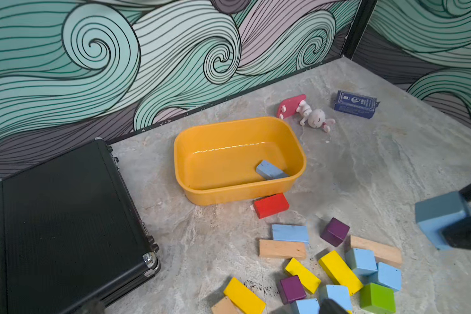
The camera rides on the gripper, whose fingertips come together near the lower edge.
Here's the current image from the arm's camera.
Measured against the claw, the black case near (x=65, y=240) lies left.
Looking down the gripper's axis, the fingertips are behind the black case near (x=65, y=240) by 20.0 cm.
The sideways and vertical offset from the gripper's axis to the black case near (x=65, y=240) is 22.4 cm left and 13.8 cm down.
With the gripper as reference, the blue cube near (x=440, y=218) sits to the right.
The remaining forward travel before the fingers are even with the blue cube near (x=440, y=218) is 7.7 cm.
